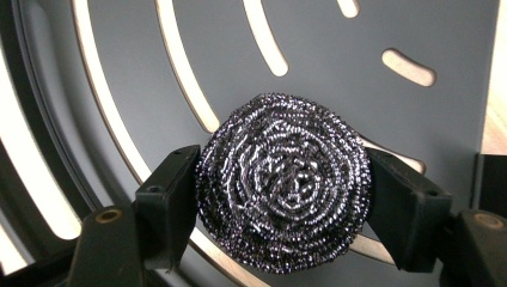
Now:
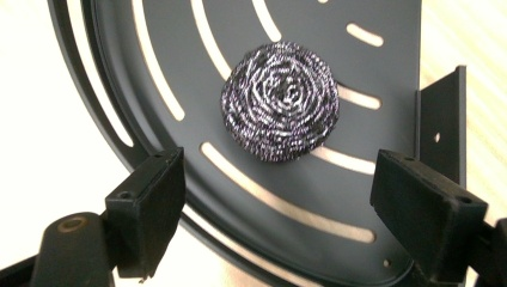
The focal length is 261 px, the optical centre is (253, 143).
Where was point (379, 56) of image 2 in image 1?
[427, 101]
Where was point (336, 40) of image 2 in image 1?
[366, 75]
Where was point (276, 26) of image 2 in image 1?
[281, 53]
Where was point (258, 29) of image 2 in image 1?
[256, 54]
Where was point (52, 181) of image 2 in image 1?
out of view
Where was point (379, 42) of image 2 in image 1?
[429, 79]
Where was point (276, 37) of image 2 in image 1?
[281, 70]
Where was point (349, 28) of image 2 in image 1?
[386, 57]
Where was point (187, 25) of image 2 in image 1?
[156, 46]
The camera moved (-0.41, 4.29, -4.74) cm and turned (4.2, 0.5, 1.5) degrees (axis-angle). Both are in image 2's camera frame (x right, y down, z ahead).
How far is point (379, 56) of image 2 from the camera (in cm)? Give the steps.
In image 1: (427, 101)
Lens distortion: small
Without the rotation = (427, 101) rotated by (-4.2, -0.5, -1.5) degrees = (421, 116)
Disparity in y = 116 - 56 = 60 px
Pixels from centre = 116 - 143 = -27 px
Depth = (focal length * move down - pixels from centre * move ahead) / disparity = (261 * 4.29 - (-27) * (-4.74)) / 60 = (1119.69 - 127.98) / 60 = 991.71 / 60 = 16.5 cm
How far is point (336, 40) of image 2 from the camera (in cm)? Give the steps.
In image 1: (366, 75)
Lens distortion: small
Without the rotation = (366, 75) rotated by (-4.2, -0.5, -1.5) degrees = (360, 92)
Disparity in y = 92 - 40 = 52 px
Pixels from centre = 92 - 143 = -51 px
Depth = (focal length * move down - pixels from centre * move ahead) / disparity = (261 * 4.29 - (-51) * (-4.74)) / 52 = (1119.69 - 241.74) / 52 = 877.95 / 52 = 16.9 cm
